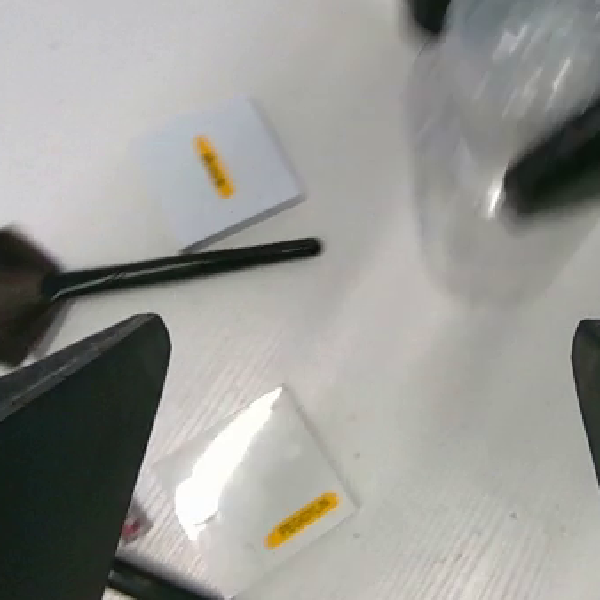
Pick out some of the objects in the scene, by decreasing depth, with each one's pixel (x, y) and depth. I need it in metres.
1. white square packet: [219, 171], 0.397 m
2. clear plastic packet: [252, 490], 0.352 m

